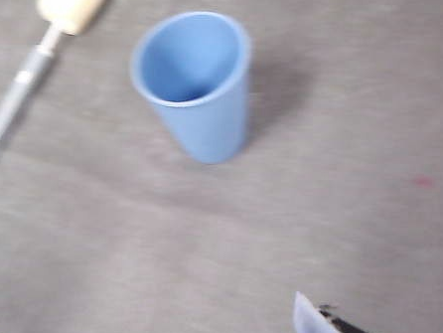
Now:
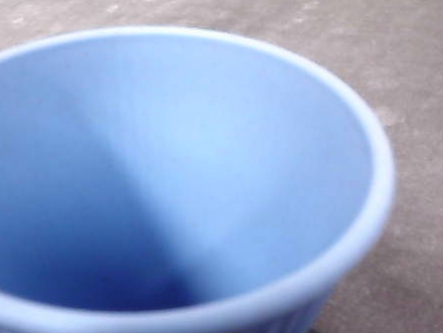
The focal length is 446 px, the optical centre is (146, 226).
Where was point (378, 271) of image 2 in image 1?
[293, 71]
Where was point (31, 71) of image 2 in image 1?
[167, 32]
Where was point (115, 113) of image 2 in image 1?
[191, 37]
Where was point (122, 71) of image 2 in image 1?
[193, 24]
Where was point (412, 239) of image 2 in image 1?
[309, 53]
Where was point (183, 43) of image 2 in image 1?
[212, 16]
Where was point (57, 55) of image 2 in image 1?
[174, 25]
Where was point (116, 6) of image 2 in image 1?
out of view
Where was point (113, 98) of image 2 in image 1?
[190, 33]
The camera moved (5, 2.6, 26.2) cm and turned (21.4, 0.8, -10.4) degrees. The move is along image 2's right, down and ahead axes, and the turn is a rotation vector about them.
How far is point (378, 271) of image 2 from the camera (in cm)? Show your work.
Same point in image 1: (293, 71)
Lens distortion: small
Without the rotation = (293, 71) rotated by (-21.4, -0.8, 10.4) degrees = (289, 270)
Disparity in x = 289 − 378 = -89 px
Pixels from centre = 289 − 146 = 143 px
Depth = (focal length × move right − pixels from centre × move ahead) ÷ disparity = (446 × 5 − 143 × 26.2) ÷ (-89) = (2230 − 3746.6) ÷ (-89) = -1516.6 ÷ (-89) = 17.0 cm
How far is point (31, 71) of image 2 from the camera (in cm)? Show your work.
Same point in image 1: (167, 32)
Lens distortion: small
Without the rotation = (167, 32) rotated by (-21.4, -0.8, 10.4) degrees = (177, 215)
Disparity in x = 177 − 31 = 146 px
Pixels from centre = 177 − 146 = 31 px
Depth = (focal length × move right − pixels from centre × move ahead) ÷ disparity = (446 × 5 − 31 × 26.2) ÷ 146 = (2230 − 812.2) ÷ 146 = 1417.8 ÷ 146 = 9.7 cm
